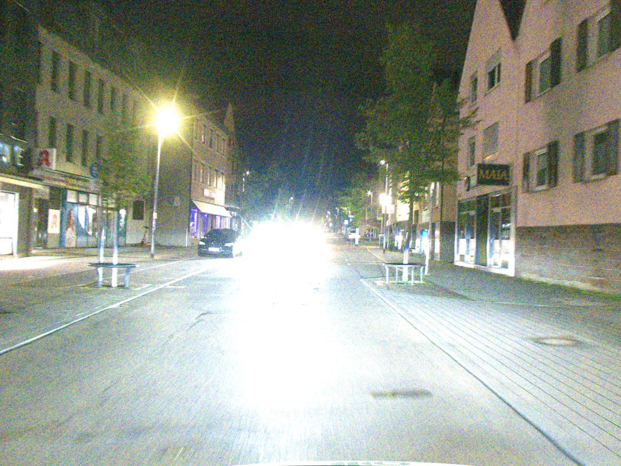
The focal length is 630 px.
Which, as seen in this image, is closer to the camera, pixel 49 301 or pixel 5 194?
pixel 49 301

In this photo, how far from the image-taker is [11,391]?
6.09 m

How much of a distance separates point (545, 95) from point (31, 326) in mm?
15737

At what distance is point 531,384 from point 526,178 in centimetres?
1550

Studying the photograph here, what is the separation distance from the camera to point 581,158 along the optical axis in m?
16.6

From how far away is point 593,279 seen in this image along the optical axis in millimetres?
15636

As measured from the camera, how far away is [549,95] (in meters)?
19.0

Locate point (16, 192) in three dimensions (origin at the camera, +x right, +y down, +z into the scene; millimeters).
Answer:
(-11212, -1464, 24250)

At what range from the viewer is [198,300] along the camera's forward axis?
1401 cm

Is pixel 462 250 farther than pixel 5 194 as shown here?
Yes

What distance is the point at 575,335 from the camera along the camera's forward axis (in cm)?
928

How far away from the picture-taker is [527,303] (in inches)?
523

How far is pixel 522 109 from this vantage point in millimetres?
21342

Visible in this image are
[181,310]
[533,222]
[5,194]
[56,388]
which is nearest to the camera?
[56,388]

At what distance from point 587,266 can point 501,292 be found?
2.31 metres

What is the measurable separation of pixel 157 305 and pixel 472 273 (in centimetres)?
1431

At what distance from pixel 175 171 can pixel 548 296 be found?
33432 mm

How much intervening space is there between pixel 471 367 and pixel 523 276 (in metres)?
14.5

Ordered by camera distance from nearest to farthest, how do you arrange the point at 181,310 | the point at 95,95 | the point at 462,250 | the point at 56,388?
the point at 56,388 < the point at 181,310 < the point at 462,250 < the point at 95,95

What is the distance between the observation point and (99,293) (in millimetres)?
14313

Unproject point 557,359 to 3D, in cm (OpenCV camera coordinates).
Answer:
(303, 147, 761)

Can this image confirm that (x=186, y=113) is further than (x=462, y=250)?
Yes

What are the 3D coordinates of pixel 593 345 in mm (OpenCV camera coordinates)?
(3828, 1450, 8387)
